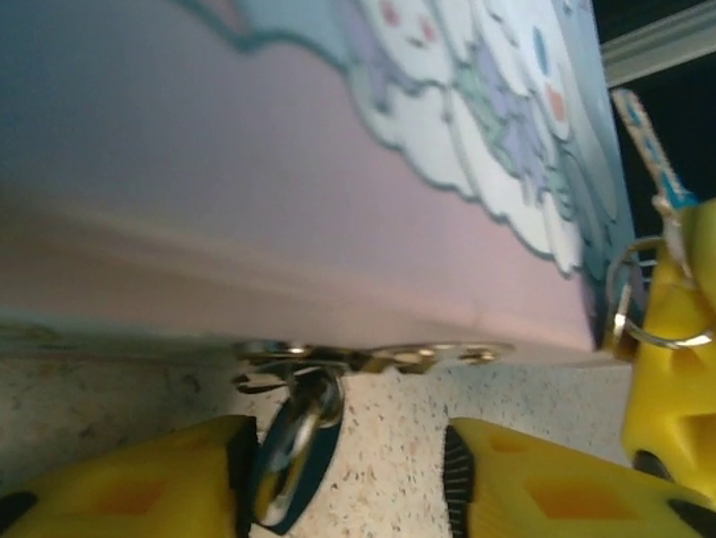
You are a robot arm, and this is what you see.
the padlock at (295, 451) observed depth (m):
0.08
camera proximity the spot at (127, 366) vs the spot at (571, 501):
spot at (571, 501)
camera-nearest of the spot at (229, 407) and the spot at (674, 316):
spot at (674, 316)
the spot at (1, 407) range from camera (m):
0.08
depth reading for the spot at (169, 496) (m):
0.06
